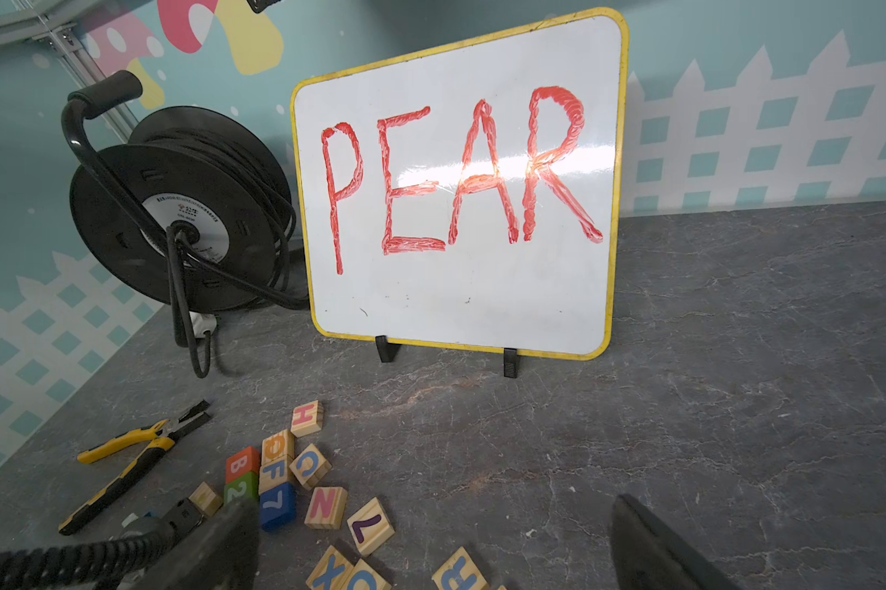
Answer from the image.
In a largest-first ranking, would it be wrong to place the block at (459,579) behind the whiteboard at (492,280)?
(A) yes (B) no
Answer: (B)
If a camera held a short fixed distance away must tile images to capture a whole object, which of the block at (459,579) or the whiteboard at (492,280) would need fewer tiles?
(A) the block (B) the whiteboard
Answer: (A)
